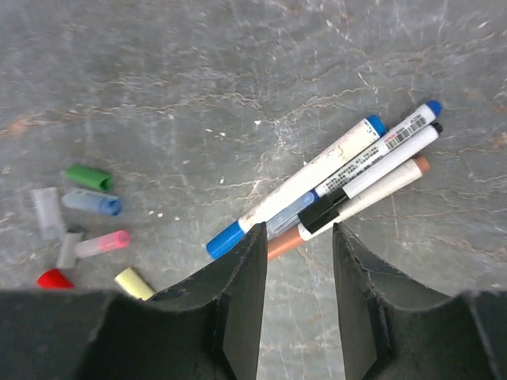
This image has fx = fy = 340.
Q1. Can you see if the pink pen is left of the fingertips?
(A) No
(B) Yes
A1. B

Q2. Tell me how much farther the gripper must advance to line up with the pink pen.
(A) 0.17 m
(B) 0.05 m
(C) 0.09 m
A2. B

